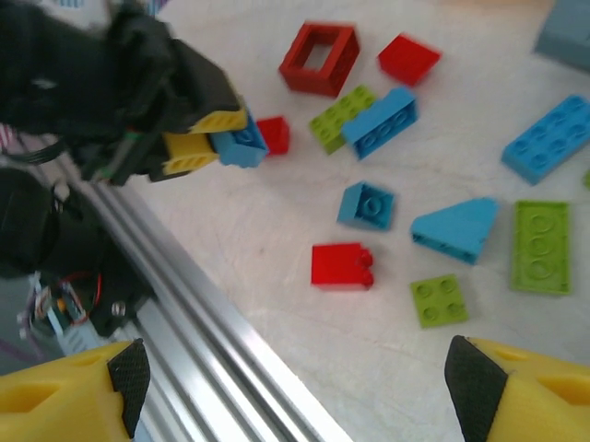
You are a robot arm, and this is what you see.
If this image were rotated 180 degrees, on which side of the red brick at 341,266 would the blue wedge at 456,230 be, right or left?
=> left
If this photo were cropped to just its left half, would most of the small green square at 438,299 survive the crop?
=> no
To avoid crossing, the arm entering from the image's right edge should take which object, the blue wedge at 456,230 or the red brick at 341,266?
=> the blue wedge
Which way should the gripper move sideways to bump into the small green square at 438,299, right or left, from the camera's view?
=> right
